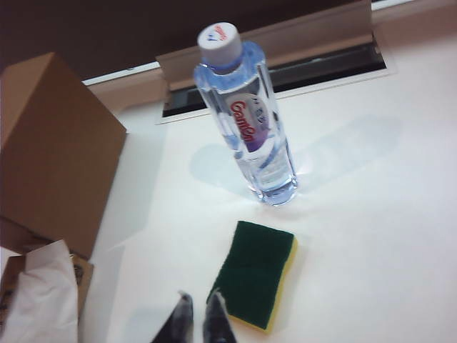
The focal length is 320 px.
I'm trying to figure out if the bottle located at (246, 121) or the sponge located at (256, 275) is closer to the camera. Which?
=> the bottle
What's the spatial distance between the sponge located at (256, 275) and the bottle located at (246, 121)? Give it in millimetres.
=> 170 mm
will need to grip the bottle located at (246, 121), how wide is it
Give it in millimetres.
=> 59 mm
